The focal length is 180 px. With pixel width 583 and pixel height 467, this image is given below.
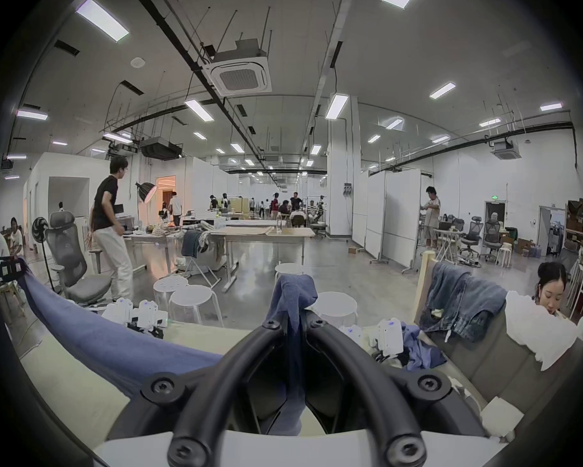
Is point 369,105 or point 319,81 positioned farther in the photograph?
point 369,105

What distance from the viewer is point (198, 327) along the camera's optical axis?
755mm

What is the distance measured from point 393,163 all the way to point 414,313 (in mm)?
8220

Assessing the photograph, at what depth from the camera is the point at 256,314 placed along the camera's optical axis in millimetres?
1701

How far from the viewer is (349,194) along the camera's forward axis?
5.573 m

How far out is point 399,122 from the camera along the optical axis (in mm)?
5470

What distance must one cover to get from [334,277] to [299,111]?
612.6cm

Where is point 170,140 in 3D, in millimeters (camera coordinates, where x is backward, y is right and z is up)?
(-5612, -4858, 3689)

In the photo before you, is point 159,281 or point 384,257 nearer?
point 159,281

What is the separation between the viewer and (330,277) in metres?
2.683

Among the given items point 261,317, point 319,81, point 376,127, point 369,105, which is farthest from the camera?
point 376,127

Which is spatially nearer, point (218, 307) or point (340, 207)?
point (218, 307)

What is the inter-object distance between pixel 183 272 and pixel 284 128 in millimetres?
6776

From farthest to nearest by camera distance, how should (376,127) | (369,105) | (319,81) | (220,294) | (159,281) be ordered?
(376,127) > (369,105) > (319,81) > (220,294) > (159,281)

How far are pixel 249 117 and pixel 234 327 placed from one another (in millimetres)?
7269

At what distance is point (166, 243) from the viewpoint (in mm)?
2185

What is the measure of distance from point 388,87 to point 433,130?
352.4cm

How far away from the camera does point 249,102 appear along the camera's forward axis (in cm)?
527.8

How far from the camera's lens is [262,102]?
17.433 feet

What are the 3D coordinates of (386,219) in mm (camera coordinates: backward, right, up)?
(-3359, 1938, 288)

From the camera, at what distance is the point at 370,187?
379.6 cm

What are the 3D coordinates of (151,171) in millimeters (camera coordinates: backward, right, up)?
(-5725, -5787, 2518)

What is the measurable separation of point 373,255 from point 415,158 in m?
6.288
